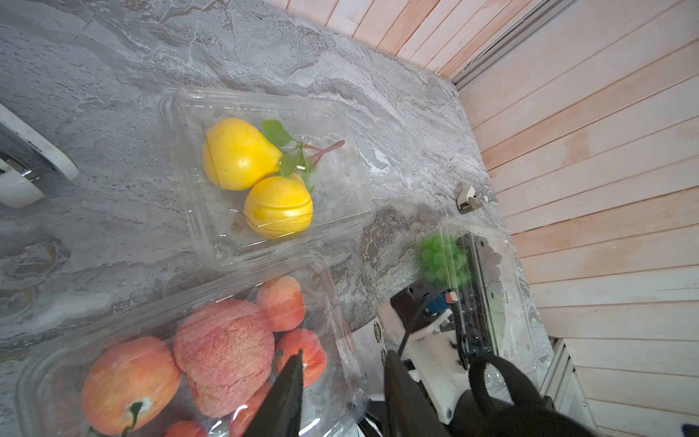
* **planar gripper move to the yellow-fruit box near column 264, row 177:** left by 7.0 cm / up by 2.4 cm
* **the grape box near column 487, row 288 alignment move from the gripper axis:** right by 19.5 cm / down by 13.4 cm
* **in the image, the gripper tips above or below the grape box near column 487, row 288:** below
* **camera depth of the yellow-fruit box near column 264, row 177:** 21.7 cm
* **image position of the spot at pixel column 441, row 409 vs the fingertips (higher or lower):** lower
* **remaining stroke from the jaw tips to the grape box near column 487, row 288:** 19.6 cm
